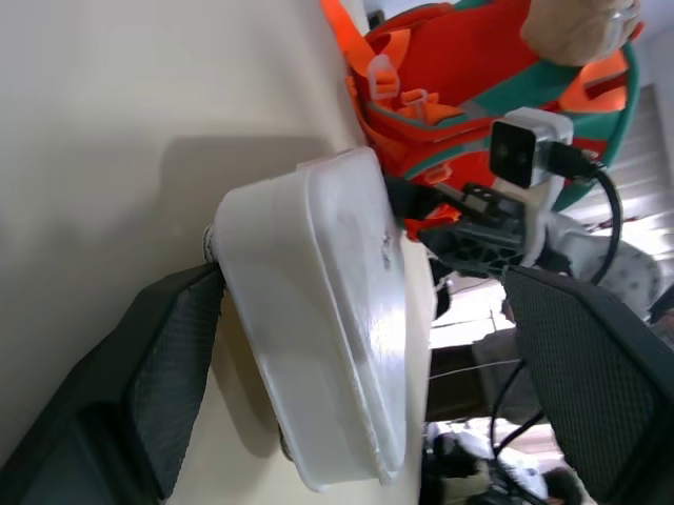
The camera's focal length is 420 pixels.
Estimate the camera's range to the spot at column 531, row 226. No need to be exact. Don't use digits.
Eleven inches.
The spot at column 497, row 140 vs the spot at column 274, row 182, which is nearer the lens?
The spot at column 274, row 182.
Answer this for the image: the spot at column 295, row 310 closer to the camera than the spot at column 601, row 487? (Y/N)
N.
I'm checking: the spot at column 244, row 217 further than 2 inches from the camera? (Y/N)
Y.
distance from camera to the spot at column 635, row 20? No need to be exact. Don't use digits.
Thirteen inches.
